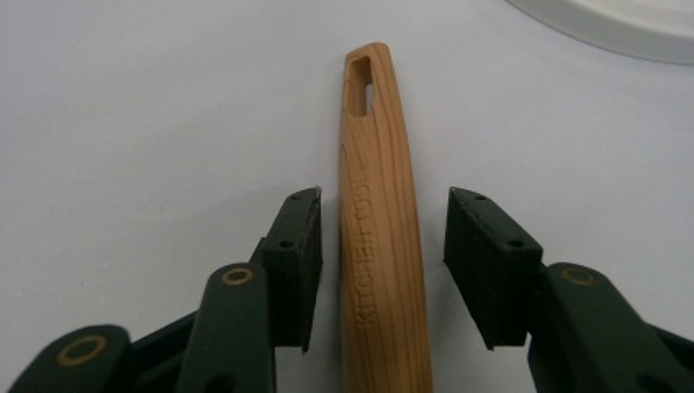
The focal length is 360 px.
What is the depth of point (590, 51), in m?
0.127
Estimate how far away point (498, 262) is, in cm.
6.9
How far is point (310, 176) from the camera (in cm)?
11.3
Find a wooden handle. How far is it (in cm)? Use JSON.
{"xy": [382, 280], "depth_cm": 8.2}
